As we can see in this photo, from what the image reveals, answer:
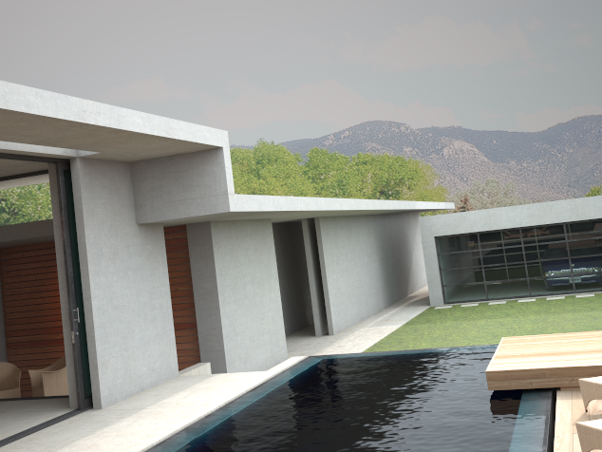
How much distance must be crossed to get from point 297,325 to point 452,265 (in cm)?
592

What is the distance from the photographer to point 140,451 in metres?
8.29

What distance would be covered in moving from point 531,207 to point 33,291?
50.9 ft

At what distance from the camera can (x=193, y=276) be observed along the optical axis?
1495 centimetres

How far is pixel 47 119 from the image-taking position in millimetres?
7807

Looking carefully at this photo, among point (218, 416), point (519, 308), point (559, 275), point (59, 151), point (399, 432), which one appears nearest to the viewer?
point (399, 432)

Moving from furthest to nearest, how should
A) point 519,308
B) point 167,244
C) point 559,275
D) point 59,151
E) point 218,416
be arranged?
point 559,275
point 519,308
point 167,244
point 59,151
point 218,416

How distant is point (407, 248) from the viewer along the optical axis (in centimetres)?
3280

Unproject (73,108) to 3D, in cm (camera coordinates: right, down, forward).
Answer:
(-225, -115, 811)

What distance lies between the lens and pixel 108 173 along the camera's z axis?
11.6 m

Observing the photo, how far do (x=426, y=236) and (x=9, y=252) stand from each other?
14.2 m

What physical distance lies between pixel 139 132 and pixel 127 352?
3594mm

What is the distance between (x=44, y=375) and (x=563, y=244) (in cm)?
1689

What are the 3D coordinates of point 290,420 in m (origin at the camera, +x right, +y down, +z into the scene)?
(-0.13, 2.03, 9.04)

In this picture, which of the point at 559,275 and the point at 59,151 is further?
the point at 559,275

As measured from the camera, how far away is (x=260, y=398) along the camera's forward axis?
10.5m

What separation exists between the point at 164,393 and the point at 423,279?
2458 cm

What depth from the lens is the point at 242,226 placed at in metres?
16.3

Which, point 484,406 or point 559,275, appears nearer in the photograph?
point 484,406

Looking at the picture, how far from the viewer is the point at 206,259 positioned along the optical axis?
1486 centimetres

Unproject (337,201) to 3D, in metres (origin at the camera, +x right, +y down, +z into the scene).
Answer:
(0.75, -0.51, 17.52)

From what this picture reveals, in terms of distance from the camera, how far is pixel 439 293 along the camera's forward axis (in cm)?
2669

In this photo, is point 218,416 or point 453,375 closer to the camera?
point 218,416
